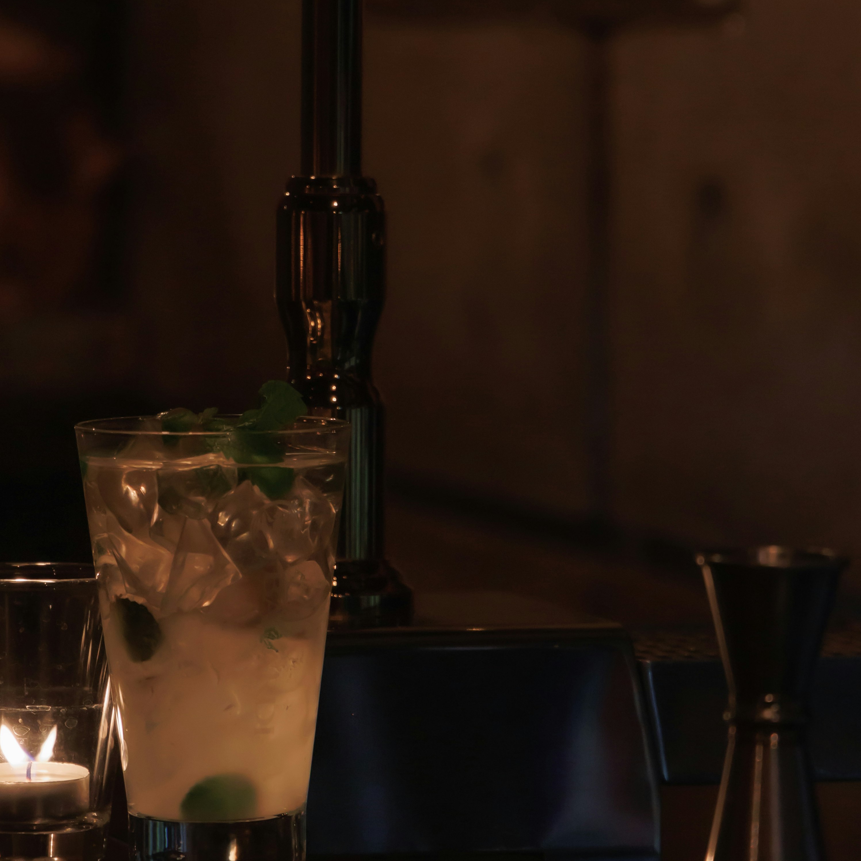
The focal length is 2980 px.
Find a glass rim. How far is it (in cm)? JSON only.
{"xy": [202, 431], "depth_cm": 91.6}
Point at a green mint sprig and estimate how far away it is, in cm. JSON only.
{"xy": [248, 435], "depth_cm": 90.9}
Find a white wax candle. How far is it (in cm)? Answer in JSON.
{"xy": [28, 792], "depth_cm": 95.4}
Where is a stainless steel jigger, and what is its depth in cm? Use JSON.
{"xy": [767, 754], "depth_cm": 83.2}
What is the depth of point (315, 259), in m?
1.04
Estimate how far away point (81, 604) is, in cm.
95.2
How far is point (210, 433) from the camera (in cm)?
90.8
